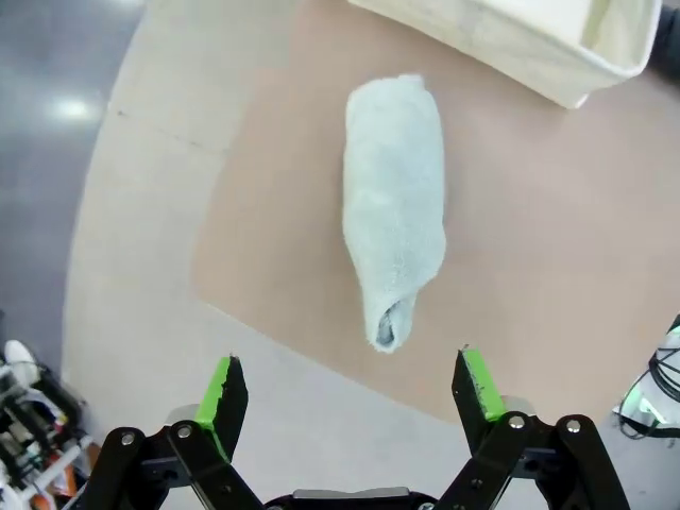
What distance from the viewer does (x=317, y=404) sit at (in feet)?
4.858

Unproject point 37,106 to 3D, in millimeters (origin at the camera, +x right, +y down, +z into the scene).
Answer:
(-1563, -792, 1443)

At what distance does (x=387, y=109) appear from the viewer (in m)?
0.316

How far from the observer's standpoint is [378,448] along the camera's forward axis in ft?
4.901

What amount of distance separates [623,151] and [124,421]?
2310 millimetres

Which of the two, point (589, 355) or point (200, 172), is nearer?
point (589, 355)

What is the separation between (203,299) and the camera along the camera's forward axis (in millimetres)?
457

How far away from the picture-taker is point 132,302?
5.064 feet

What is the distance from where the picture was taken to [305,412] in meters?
1.505

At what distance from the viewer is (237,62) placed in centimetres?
121.9

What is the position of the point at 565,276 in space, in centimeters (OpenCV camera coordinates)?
(25.1, 1.9, 37.4)

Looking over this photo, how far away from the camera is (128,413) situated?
174.6 cm

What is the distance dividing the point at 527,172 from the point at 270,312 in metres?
0.326

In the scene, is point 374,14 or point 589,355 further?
point 589,355

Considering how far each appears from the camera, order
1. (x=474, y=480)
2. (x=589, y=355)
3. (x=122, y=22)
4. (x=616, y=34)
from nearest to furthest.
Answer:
1. (x=474, y=480)
2. (x=616, y=34)
3. (x=589, y=355)
4. (x=122, y=22)

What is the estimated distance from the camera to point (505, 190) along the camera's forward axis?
36.6 cm

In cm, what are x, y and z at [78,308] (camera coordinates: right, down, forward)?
(-132.5, 25.1, 163.6)

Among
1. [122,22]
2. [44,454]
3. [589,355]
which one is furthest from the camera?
[44,454]

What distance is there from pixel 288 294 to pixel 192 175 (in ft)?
3.592

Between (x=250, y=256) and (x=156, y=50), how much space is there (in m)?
1.323

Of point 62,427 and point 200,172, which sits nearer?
point 200,172

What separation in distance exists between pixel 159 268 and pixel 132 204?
0.292m

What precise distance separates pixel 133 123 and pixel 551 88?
1515 mm
